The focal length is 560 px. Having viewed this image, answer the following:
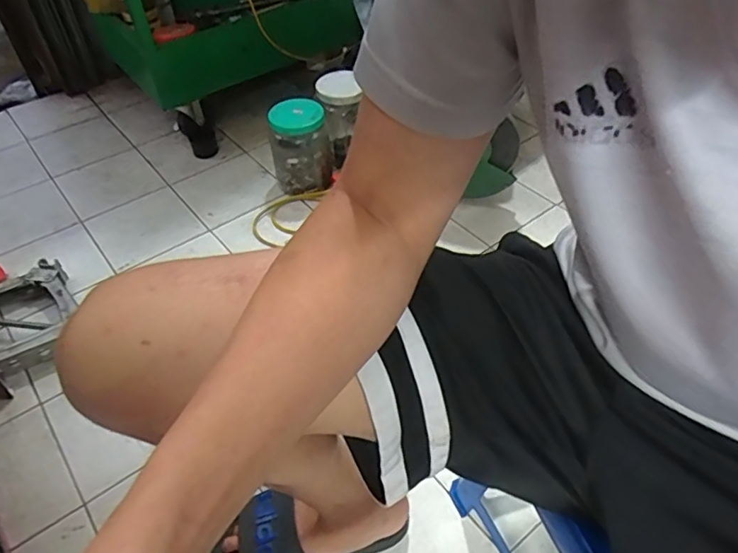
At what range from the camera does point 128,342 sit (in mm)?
334

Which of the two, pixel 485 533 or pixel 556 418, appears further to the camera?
pixel 485 533

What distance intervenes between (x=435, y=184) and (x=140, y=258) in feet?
2.887

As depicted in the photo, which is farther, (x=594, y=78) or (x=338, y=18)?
(x=338, y=18)

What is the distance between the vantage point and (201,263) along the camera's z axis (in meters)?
0.385

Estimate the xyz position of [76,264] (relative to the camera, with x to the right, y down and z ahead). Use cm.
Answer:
(-57.0, -2.4, 107.6)

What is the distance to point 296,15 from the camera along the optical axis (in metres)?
1.359

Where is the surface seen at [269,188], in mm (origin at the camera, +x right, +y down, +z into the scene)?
(-215, -191, 1202)

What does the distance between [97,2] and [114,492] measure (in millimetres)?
1005

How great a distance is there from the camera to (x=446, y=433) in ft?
1.395

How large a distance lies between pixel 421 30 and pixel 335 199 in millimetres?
117

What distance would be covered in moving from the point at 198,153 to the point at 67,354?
102.8cm

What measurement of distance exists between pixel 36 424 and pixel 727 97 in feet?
3.058

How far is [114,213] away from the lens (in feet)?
3.836

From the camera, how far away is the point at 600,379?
39.3 cm

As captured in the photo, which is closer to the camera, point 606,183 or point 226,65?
point 606,183

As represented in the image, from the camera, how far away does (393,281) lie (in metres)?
0.344

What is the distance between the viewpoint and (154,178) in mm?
1241

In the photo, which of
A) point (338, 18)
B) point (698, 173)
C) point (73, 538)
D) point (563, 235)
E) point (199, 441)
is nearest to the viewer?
point (698, 173)

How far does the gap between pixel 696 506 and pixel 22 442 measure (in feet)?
2.779

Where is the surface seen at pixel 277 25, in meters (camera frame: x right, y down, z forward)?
(-0.219, -0.602, 1.329)

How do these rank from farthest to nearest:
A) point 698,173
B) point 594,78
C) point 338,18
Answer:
point 338,18 > point 594,78 > point 698,173

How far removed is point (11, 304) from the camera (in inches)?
37.62
